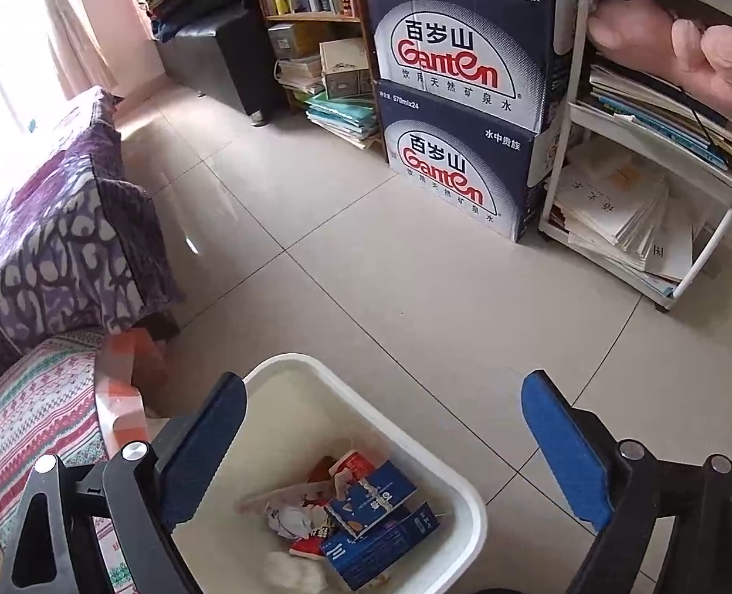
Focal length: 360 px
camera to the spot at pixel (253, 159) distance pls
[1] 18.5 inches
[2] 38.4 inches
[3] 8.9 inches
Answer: 2
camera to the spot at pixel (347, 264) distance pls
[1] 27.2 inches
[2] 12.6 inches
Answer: 1
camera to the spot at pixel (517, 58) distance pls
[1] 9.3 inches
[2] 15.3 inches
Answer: 2
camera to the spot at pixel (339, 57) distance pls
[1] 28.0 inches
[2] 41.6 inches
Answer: 1
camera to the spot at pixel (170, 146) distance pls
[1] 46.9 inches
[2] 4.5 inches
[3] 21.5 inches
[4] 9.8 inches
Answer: 1
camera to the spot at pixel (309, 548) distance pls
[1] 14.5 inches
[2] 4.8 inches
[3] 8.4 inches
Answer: 1
